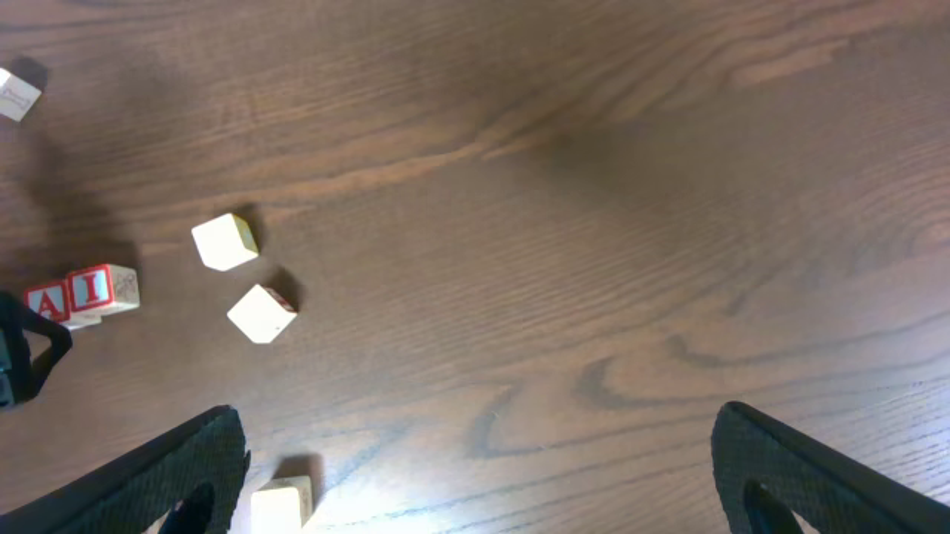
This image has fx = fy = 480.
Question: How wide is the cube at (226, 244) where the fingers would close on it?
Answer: around 3.7cm

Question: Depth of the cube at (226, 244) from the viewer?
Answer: around 34.7cm

